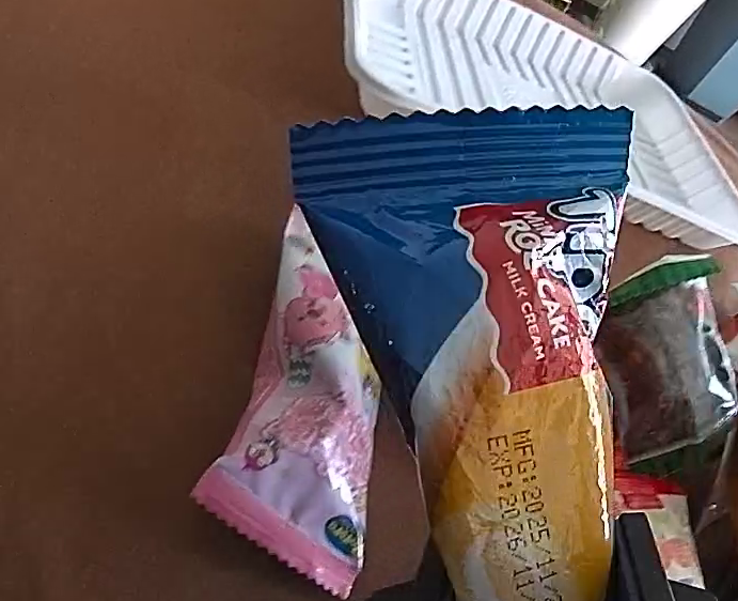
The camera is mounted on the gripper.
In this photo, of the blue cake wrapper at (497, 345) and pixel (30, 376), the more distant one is pixel (30, 376).
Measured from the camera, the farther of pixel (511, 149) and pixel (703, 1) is pixel (703, 1).
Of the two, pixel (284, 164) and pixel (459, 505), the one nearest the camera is pixel (459, 505).
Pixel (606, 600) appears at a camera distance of 90 millimeters.
